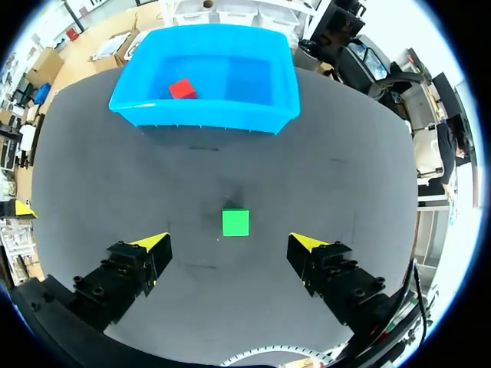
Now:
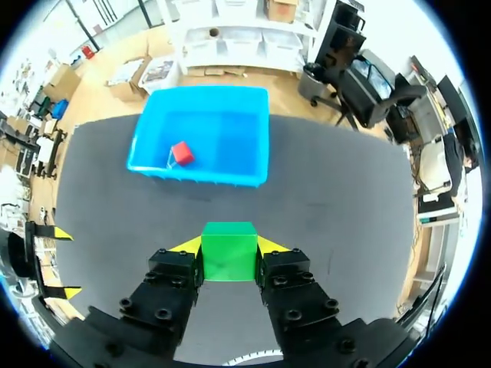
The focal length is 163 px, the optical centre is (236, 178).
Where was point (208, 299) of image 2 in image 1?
[217, 284]
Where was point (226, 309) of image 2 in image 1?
[241, 295]
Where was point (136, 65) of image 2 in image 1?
[123, 39]
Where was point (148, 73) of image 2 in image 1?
[135, 46]
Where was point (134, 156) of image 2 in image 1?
[121, 93]
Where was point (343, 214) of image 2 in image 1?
[363, 174]
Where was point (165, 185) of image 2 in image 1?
[158, 137]
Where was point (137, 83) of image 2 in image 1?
[123, 56]
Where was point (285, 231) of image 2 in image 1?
[309, 188]
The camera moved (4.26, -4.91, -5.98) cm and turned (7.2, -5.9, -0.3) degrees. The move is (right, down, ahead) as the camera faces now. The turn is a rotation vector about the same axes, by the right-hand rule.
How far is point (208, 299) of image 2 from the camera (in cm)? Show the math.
In image 1: (217, 284)
Lens distortion: too large to triangulate
Depth by eye: about 23.5 cm
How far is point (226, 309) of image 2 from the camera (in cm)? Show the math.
In image 1: (241, 295)
Lens distortion: too large to triangulate
Depth by eye: about 22.9 cm
